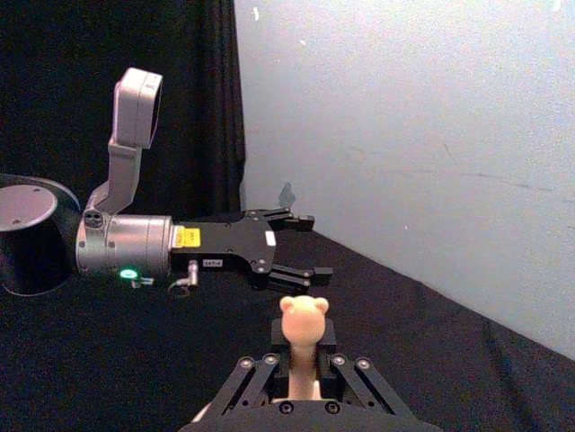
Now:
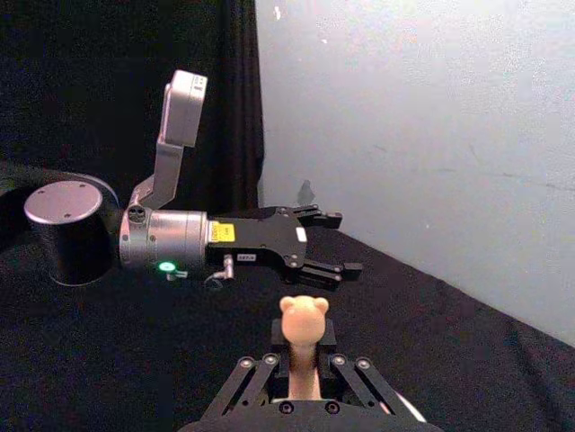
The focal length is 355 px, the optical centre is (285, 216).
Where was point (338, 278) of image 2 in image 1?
[307, 283]
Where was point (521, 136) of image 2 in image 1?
[494, 135]
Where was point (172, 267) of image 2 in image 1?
[135, 274]
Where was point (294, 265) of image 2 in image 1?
[261, 270]
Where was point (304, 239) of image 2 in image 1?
[273, 244]
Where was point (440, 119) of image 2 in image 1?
[415, 119]
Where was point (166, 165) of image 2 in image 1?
[121, 167]
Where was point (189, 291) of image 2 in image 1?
[161, 297]
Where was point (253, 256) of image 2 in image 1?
[220, 262]
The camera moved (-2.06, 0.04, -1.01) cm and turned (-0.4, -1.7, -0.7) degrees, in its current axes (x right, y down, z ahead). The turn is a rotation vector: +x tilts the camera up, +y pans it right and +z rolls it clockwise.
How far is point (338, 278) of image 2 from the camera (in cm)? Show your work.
Same point in image 1: (307, 283)
Lens distortion: small
Without the rotation = (307, 283) rotated by (0.4, 1.7, 0.7) degrees = (317, 281)
Parallax in x = 317 − 338 = -21 px
Pixels from centre = 317 − 285 = 32 px
Depth = (focal length × move right − pixels from centre × move ahead) ÷ parallax = (355 × (-2.06) − 32 × (-1.01)) ÷ (-21) = (-731.3 − (-32.32)) ÷ (-21) = -698.98 ÷ (-21) = 33.3 cm
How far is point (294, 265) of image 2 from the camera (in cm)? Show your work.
Same point in image 1: (261, 270)
Lens distortion: small
Without the rotation = (261, 270) rotated by (0.4, 1.7, 0.7) degrees = (271, 267)
Parallax in x = 271 − 294 = -23 px
Pixels from centre = 271 − 285 = -14 px
Depth = (focal length × move right − pixels from centre × move ahead) ÷ parallax = (355 × (-2.06) − (-14) × (-1.01)) ÷ (-23) = (-731.3 − 14.14) ÷ (-23) = -745.44 ÷ (-23) = 32.4 cm
